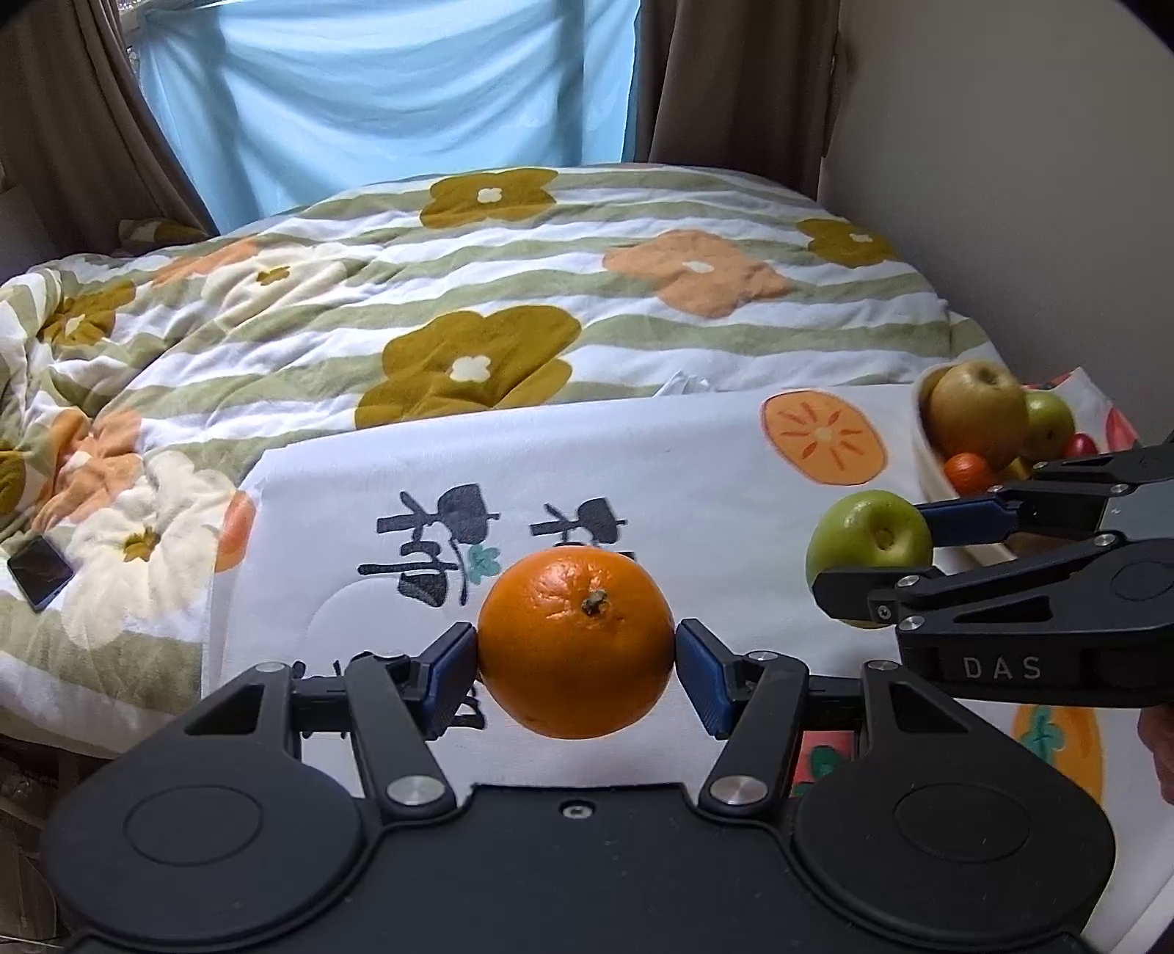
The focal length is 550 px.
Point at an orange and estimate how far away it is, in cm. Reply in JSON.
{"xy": [572, 627], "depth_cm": 13.6}
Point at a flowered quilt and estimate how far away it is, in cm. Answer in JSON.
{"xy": [152, 372], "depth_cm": 65.8}
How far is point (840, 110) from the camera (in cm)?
101.3
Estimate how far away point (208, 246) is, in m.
0.86
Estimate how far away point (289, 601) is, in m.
0.23
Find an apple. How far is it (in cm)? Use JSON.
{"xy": [976, 409], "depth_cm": 26.3}
